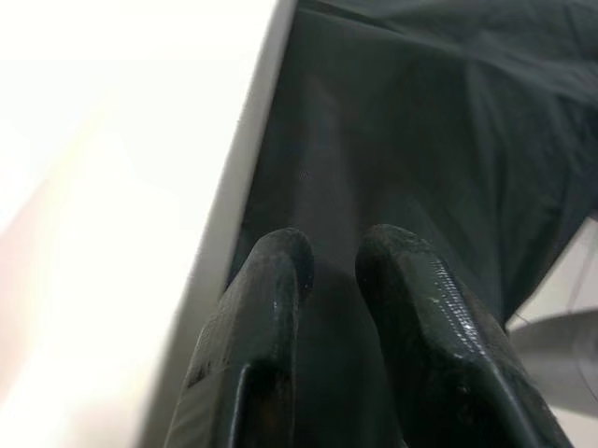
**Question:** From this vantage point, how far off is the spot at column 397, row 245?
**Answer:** 7.7 cm

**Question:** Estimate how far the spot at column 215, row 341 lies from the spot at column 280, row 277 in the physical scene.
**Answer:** 1.6 cm

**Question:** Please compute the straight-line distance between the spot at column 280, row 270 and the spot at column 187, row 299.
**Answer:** 4.5 cm

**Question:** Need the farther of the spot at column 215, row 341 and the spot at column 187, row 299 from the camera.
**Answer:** the spot at column 187, row 299

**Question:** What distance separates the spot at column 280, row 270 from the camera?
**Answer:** 7.3 cm

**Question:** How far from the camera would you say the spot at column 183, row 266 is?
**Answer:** 11.0 cm

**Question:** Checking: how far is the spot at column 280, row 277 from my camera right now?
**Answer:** 7.1 cm

